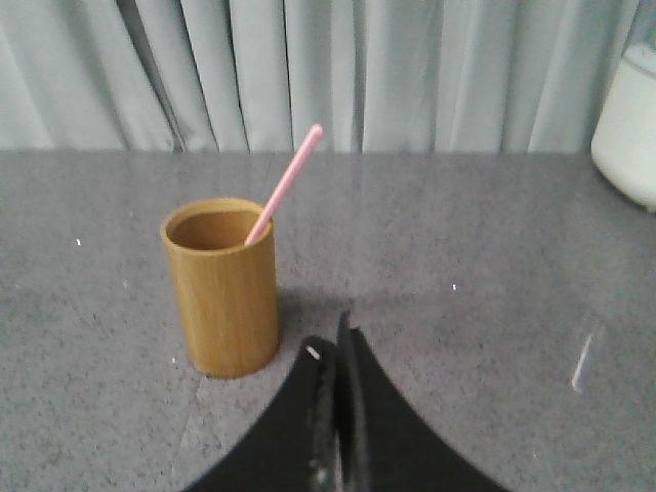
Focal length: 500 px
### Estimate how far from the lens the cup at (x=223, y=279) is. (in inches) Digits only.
14.1

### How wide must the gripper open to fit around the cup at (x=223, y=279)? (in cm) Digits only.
7.5

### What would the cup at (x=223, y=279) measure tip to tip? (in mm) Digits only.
145

